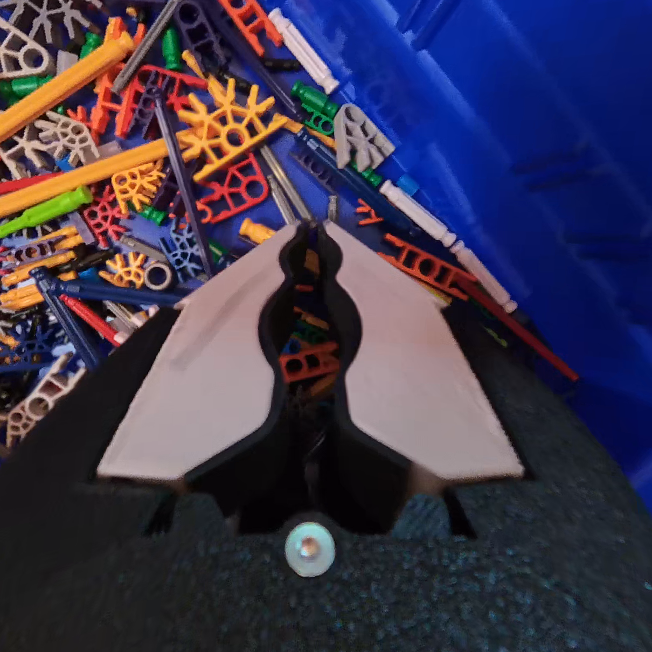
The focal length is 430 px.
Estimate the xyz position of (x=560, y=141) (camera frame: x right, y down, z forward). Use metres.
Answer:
(0.052, -0.041, 0.092)

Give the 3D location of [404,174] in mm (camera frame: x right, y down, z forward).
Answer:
(29, -55, 152)

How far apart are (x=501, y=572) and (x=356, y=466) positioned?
0.027m

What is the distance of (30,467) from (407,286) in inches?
3.07

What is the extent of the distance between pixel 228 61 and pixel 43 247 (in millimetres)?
90

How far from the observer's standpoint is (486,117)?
10.3 cm

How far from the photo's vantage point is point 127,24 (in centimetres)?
13.7

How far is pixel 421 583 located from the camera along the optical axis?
0.053 m

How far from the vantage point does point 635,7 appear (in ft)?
0.202

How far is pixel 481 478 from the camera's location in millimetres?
67

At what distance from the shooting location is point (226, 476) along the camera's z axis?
0.227 ft

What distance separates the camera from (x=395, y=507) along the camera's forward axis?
76 mm

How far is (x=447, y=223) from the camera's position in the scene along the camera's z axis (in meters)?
0.159

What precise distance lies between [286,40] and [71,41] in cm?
7.2

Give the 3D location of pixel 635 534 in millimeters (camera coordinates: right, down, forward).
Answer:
(40, 26, 61)

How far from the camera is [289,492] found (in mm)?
164
